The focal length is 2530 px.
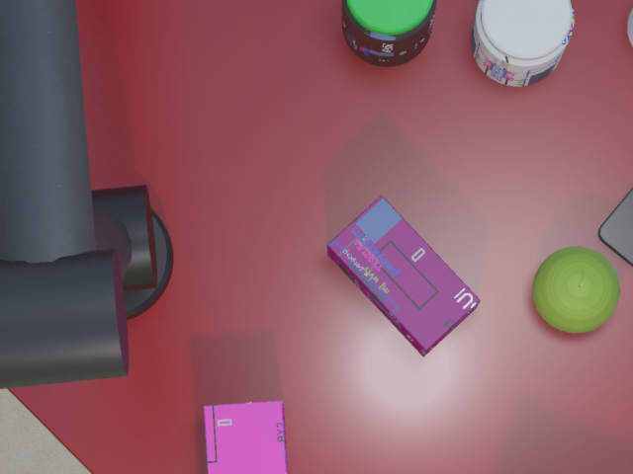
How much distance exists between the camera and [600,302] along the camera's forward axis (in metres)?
2.171

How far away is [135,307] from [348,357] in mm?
193

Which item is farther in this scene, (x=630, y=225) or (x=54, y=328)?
(x=630, y=225)

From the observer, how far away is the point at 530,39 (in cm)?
213.9

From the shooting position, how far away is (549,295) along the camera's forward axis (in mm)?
2175

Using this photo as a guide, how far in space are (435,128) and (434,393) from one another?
236mm

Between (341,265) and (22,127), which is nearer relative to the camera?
(22,127)

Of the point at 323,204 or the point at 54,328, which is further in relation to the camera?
the point at 323,204

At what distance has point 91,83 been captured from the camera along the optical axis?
2263 millimetres

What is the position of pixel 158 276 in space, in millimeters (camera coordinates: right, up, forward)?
(-137, -34, 2206)

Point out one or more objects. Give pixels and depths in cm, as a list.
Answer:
- box [403,276]: 216.1 cm

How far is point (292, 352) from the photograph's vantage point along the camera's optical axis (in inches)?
87.88

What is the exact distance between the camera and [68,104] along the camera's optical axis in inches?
69.14

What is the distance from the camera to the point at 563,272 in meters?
2.172

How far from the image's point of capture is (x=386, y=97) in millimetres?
2258

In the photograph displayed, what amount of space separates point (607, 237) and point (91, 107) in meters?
0.473

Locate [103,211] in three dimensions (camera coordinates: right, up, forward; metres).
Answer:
(-0.173, 0.021, 2.060)

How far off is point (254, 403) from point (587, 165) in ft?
1.219
